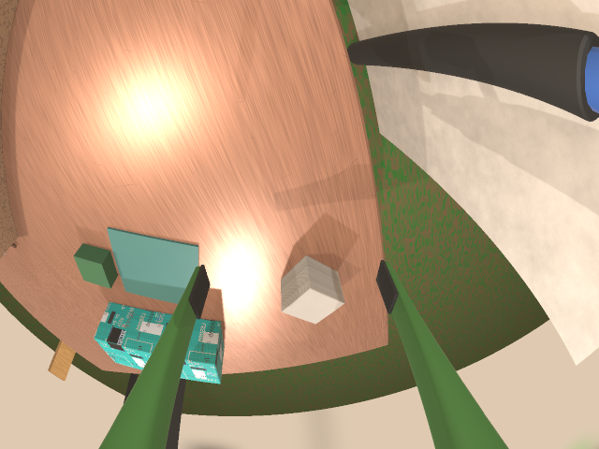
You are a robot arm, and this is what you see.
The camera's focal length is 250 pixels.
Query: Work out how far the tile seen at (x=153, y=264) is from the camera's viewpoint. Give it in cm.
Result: 18.8 cm or so.
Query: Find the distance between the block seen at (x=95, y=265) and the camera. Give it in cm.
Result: The block seen at (x=95, y=265) sits about 16.5 cm away.
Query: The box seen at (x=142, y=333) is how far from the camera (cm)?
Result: Estimated at 20.6 cm.
